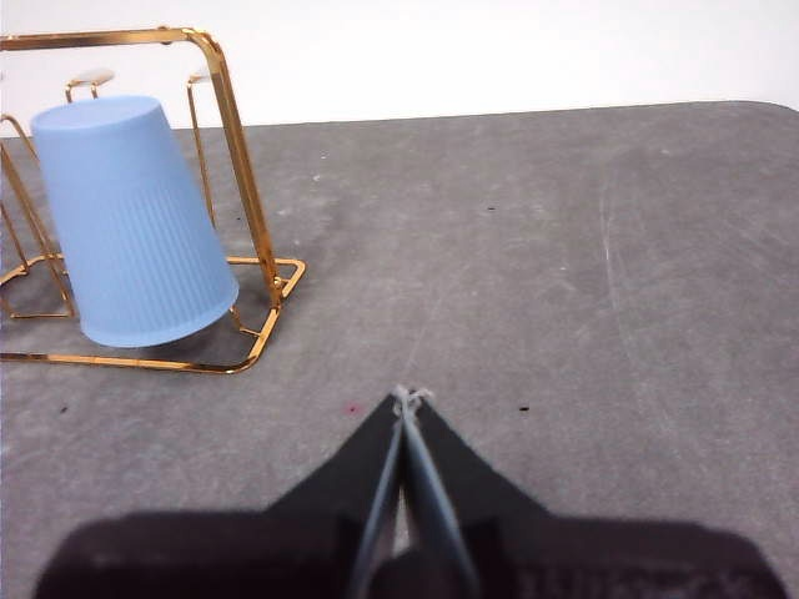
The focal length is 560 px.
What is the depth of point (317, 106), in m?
0.729
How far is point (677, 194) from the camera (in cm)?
48.8
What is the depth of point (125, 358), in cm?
34.0
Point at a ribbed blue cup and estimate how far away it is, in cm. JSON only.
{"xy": [151, 277], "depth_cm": 27.2}
